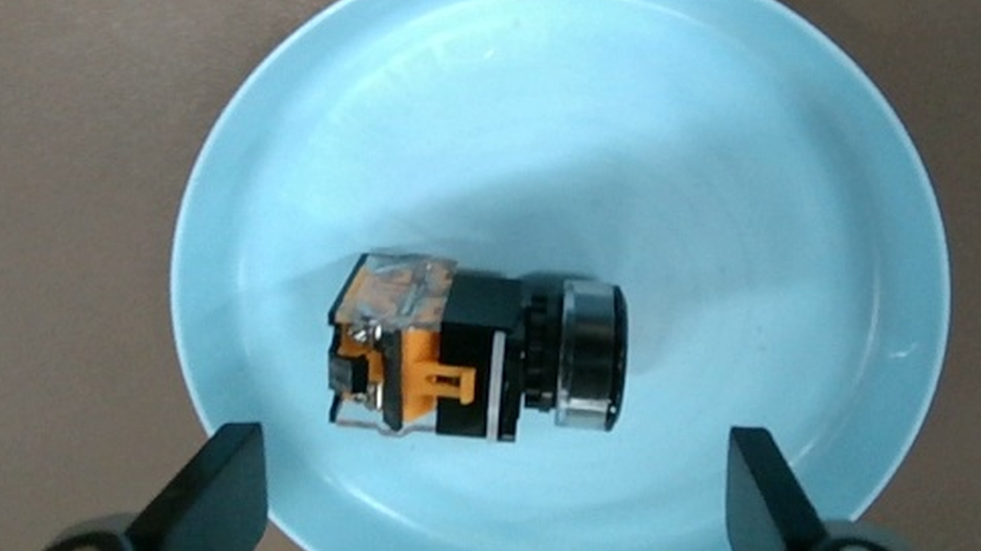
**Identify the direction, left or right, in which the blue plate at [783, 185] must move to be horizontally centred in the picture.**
Left

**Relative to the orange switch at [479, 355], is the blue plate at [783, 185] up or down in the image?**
Up

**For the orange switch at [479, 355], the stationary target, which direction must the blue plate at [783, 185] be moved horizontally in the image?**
Left

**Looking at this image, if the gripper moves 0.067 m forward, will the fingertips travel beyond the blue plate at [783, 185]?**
Yes

